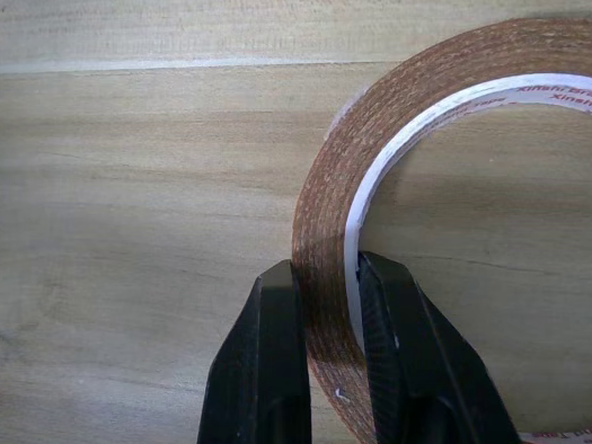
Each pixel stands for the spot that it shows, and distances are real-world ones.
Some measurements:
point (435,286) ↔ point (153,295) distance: 0.074m
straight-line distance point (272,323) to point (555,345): 0.071m
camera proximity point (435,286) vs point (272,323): point (272,323)
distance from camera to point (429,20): 0.114m
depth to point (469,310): 0.106m
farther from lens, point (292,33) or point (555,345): point (292,33)
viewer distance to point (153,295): 0.121m
